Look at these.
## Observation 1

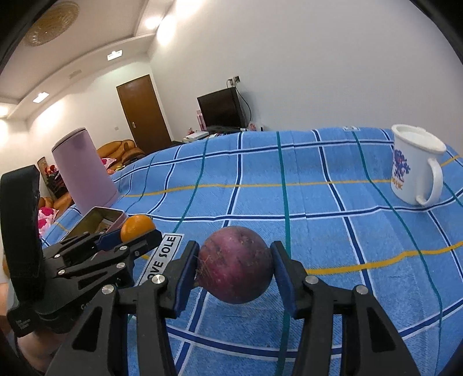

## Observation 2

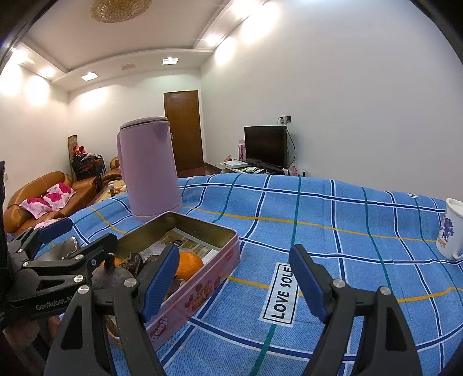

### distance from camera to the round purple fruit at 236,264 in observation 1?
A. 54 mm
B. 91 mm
B

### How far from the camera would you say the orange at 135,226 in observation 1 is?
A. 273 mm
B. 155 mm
B

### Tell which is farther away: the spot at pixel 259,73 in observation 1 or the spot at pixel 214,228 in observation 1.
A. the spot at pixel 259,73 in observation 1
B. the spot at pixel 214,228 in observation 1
A

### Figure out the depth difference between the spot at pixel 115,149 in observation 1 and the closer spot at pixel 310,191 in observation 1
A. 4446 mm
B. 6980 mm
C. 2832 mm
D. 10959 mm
C

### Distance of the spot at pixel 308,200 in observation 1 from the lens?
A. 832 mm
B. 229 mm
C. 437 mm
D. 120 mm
B

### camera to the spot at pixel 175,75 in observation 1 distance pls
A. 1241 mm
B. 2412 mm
B

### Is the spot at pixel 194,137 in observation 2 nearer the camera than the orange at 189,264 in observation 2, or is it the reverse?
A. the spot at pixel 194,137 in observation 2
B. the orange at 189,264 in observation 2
B

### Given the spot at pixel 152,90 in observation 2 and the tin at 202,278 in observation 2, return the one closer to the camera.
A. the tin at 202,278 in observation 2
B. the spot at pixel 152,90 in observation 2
A

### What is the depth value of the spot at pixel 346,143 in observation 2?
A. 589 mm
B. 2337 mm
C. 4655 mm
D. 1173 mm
D

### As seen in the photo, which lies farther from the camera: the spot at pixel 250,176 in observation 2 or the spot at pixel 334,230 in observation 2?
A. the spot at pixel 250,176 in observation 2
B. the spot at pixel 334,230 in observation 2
A

